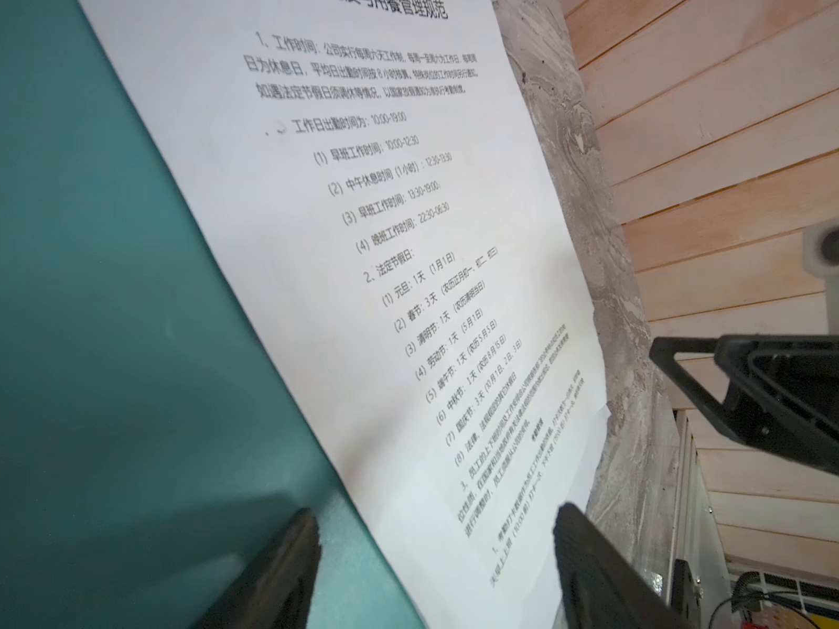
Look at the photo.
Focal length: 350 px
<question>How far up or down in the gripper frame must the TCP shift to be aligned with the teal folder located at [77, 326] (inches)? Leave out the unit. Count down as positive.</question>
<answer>-2.2</answer>
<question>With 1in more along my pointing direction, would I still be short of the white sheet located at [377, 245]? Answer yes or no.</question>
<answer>yes</answer>
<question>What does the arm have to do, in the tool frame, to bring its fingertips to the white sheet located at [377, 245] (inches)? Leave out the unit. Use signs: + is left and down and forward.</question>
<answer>[0.8, -2.1, 2.7]</answer>
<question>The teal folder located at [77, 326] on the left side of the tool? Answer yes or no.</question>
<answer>yes</answer>
